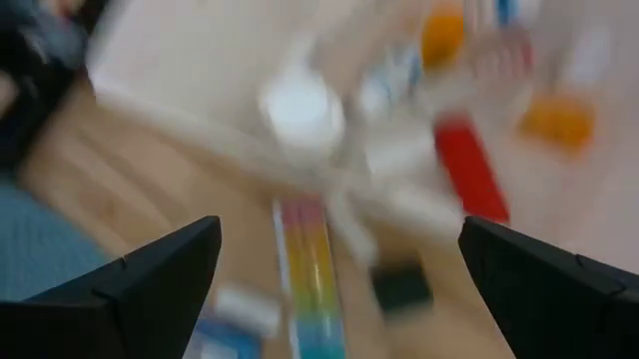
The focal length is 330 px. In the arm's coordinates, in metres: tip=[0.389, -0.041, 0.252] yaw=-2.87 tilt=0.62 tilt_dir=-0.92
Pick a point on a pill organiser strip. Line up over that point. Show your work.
Pill organiser strip: at (311, 264)
Where the gripper would land: (389, 243)
Gap right in the image ≈ -0.082 m
Gap up in the image ≈ -0.023 m
Image right, in the arm's axes = (cos(yaw), sin(yaw)) = (cos(-2.87), sin(-2.87)) = (-0.963, -0.268)
Image up, in the arm's axes = (-sin(yaw), cos(yaw)) = (0.268, -0.963)
Move = gap right · image right + gap up · image up = -0.082 · (-0.963, -0.268) + (-0.023) · (0.268, -0.963) = (0.073, 0.044) m
New position = tip + move = (0.389, -0.041) + (0.073, 0.044) = (0.462, 0.003) m
Distance to move = √(0.073² + 0.044²) = 0.085 m
Already lined up (within 0.02 m)? 0.085 ≥ 0.02, so no
